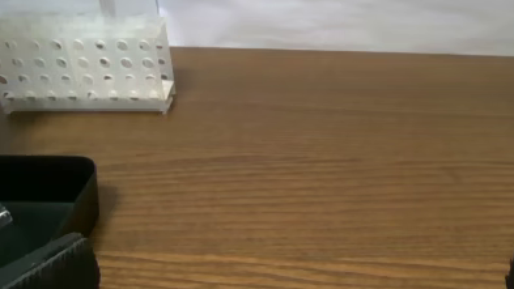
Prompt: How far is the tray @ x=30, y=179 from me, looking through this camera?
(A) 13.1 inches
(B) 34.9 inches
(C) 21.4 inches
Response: (A)

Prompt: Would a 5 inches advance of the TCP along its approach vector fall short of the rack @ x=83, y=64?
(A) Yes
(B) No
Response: (A)

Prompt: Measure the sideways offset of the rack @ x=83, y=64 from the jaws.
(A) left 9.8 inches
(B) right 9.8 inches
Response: (A)

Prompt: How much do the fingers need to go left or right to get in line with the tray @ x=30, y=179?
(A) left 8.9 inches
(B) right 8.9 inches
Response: (A)

